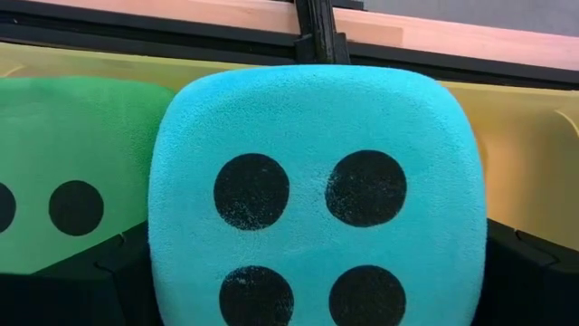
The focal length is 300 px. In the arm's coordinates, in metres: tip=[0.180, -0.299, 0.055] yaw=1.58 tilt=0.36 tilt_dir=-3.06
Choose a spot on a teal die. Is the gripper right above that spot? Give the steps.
Teal die: at (312, 194)
Where the gripper would land: (316, 212)
Error right in the image ≈ -0.004 m
Error up in the image ≈ 0.011 m
Image right, in the arm's axes = (cos(yaw), sin(yaw)) = (cos(1.58), sin(1.58)) = (-0.009, 1.000)
Image up, in the arm's axes = (-sin(yaw), cos(yaw)) = (-1.000, -0.009)
Move = error right * image right + error up * image up = -0.004 * (-0.009, 1.000) + 0.011 * (-1.000, -0.009) = (-0.011, -0.004) m
Target = tip + move = (0.180, -0.299) + (-0.011, -0.004) = (0.169, -0.303) m
Distance to move = sqrt((-0.011)^2 + (-0.004)^2) = 0.012 m
Lined up (within 0.02 m)? 0.012 < 0.02, so yes
